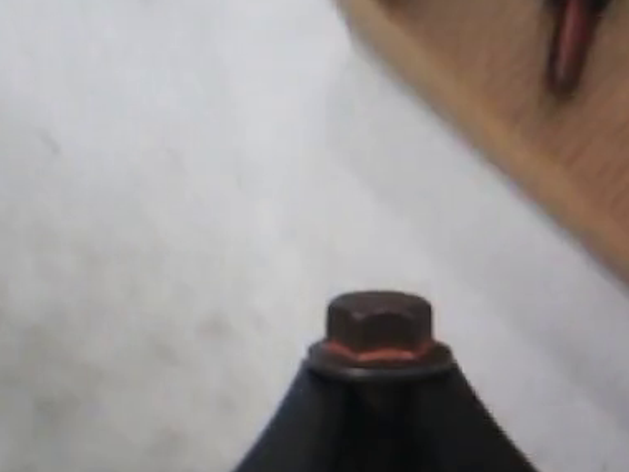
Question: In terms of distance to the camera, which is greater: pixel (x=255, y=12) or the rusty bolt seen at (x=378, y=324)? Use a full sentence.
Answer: Looking at pixel (x=255, y=12) and the rusty bolt seen at (x=378, y=324), the one further back is pixel (x=255, y=12).

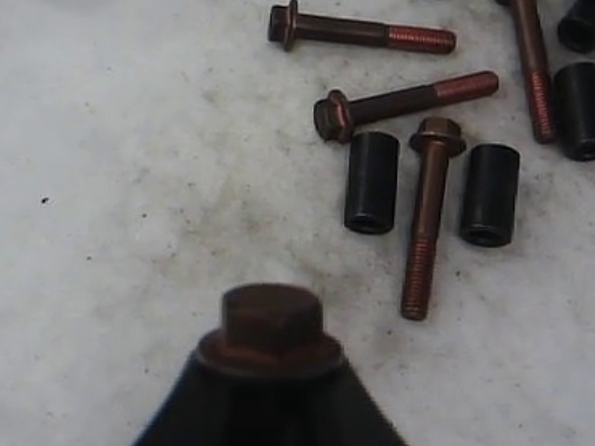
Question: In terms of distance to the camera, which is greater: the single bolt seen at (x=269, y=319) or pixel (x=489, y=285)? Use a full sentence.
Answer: Looking at the single bolt seen at (x=269, y=319) and pixel (x=489, y=285), the one further back is pixel (x=489, y=285).

